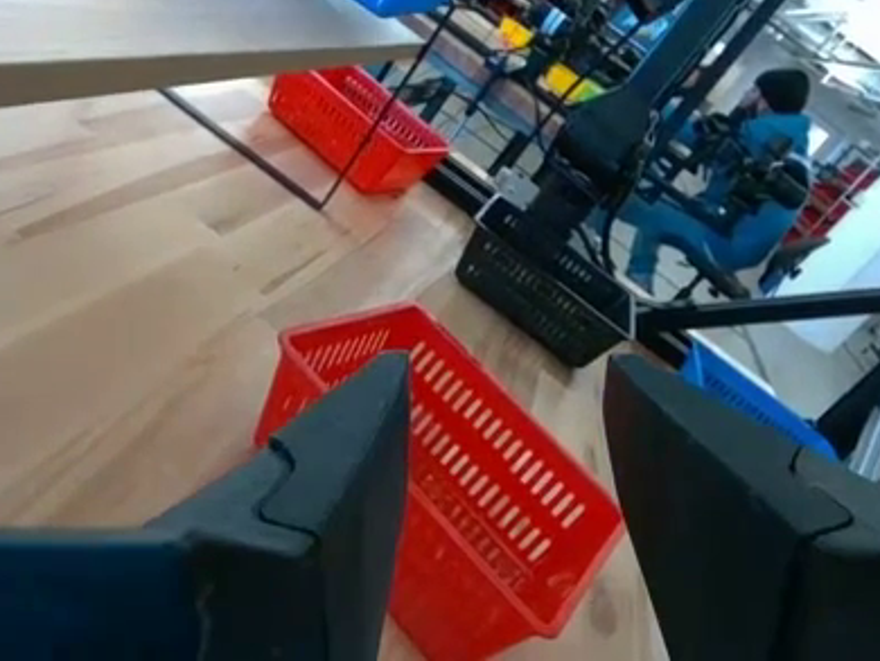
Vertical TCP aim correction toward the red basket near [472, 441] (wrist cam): Down
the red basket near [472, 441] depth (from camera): 375 millimeters
